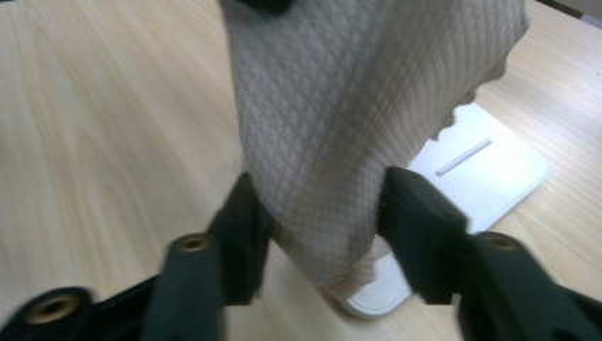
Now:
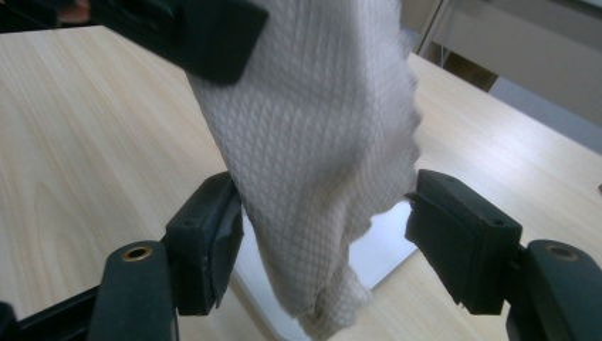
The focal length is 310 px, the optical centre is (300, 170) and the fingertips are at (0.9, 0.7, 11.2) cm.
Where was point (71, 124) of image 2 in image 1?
[110, 69]
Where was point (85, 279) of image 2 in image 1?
[131, 232]
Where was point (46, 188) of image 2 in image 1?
[88, 136]
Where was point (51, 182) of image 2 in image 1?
[93, 130]
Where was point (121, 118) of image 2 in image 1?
[160, 62]
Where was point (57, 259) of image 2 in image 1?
[102, 210]
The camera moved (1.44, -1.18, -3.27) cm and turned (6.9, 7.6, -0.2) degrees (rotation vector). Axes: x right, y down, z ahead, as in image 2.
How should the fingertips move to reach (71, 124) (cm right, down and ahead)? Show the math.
In image 1: (110, 69)
Lens distortion: small
Corrected for the turn = (110, 69) rotated by (-6.9, -7.6, 0.2) degrees = (56, 101)
Shift in y = 101 − 124 = -23 px
Pixels from centre = 101 − 170 = -69 px
Depth = (focal length × move down − pixels from centre × move ahead) / shift = (310 × (-1.18) − (-69) × (-3.27)) / (-23) = (-365.8 − 225.63) / (-23) = -591.43 / (-23) = 25.7 cm
Right of the camera ≈ -19.2 cm
Down from the camera ≈ -3.9 cm
Offset = (right, down, depth) − fingertips = (-19.2, -3.9, 25.7) − (0.9, 0.7, 11.2) = (-20.1, -4.6, 14.5) cm
Between the fingers? no
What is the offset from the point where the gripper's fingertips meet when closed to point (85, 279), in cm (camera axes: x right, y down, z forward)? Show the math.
In image 1: (131, 232)
Lens distortion: small
Corrected for the turn = (131, 232) rotated by (-6.9, -7.6, 0.2) degrees = (66, 279)
Shift in x = 66 − 85 = -19 px
Pixels from centre = 66 − 300 = -234 px
Depth = (focal length × move right − pixels from centre × move ahead) / shift = (310 × 1.44 − (-234) × (-3.27)) / (-19) = (446.4 − 765.18) / (-19) = -318.78 / (-19) = 16.8 cm
Right of the camera ≈ -11.8 cm
Down from the camera ≈ 6.0 cm
Offset = (right, down, depth) − fingertips = (-11.8, 6.0, 16.8) − (0.9, 0.7, 11.2) = (-12.7, 5.3, 5.6) cm
Between the fingers? no
